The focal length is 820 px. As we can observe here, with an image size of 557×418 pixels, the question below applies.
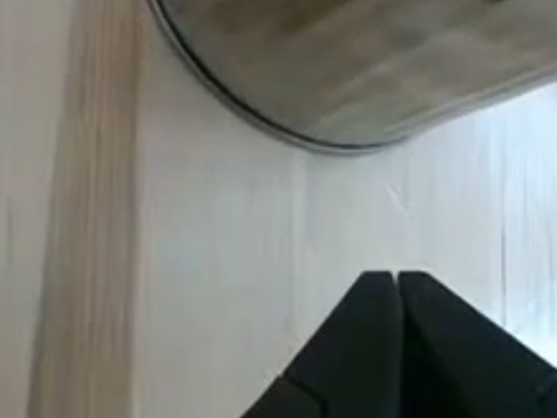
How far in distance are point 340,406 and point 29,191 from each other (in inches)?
2.80

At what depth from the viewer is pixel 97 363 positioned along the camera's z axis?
12.4 cm

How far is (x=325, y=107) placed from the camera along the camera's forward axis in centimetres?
13.7

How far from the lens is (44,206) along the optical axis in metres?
0.124

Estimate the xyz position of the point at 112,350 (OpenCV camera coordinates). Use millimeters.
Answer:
(-25, 21, 125)

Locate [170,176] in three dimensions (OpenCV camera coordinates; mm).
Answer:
(-17, -5, 136)

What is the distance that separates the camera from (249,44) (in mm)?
129

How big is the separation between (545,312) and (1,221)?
113 mm

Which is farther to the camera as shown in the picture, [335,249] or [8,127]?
[335,249]

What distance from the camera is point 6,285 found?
0.391 ft

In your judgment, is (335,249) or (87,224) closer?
(87,224)

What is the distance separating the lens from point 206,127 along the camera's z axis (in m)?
0.141

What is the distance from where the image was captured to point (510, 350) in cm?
8.0

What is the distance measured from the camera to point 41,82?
0.418ft

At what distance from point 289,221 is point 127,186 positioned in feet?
0.099

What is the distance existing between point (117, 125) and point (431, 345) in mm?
70

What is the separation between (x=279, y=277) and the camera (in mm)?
143

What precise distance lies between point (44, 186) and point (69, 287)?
1.6 centimetres

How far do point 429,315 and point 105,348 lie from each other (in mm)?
55

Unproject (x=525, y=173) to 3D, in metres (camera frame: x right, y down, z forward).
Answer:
(0.055, -0.008, 0.180)
